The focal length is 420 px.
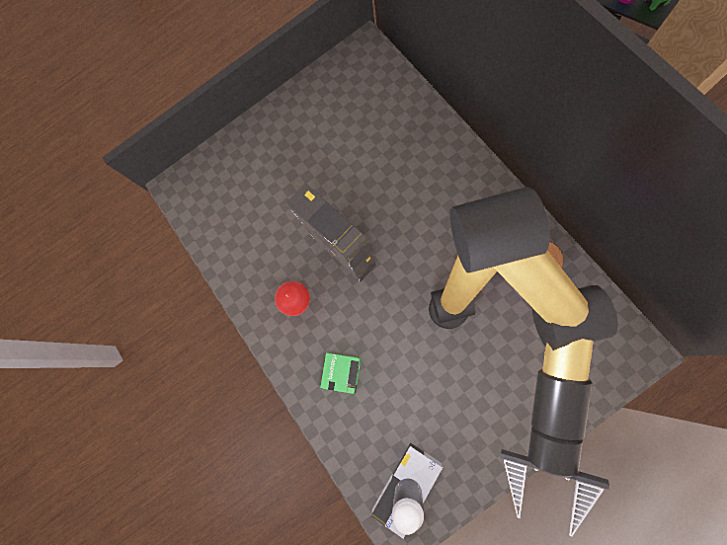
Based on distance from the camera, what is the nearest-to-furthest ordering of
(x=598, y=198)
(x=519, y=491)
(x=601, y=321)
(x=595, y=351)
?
(x=601, y=321) → (x=519, y=491) → (x=598, y=198) → (x=595, y=351)

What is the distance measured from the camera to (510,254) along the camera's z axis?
37.5 centimetres

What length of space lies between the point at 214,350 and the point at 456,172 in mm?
1404

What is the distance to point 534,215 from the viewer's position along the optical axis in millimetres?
364

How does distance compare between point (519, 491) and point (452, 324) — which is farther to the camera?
point (452, 324)

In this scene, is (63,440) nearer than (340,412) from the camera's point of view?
No

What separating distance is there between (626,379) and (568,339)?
0.505 m

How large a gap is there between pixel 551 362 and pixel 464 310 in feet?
1.000

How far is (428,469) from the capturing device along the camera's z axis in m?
0.827

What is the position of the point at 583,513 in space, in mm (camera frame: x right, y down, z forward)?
(264, 291, 503)

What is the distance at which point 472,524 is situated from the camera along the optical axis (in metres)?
1.303

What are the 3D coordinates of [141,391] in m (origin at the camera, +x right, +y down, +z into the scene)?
(-1.021, 0.549, 1.892)

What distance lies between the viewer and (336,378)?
2.941 feet

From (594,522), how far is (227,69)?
51.79 inches

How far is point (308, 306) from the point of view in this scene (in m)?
0.969

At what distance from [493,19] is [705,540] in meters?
0.953

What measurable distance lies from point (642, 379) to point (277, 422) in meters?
1.399

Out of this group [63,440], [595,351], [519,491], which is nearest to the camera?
[519,491]

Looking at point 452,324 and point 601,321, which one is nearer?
point 601,321

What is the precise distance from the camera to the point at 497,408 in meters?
0.877

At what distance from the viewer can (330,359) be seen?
90.7 centimetres

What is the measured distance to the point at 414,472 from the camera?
82.8cm

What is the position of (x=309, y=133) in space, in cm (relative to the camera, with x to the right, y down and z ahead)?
(-13.7, -35.1, 106.5)
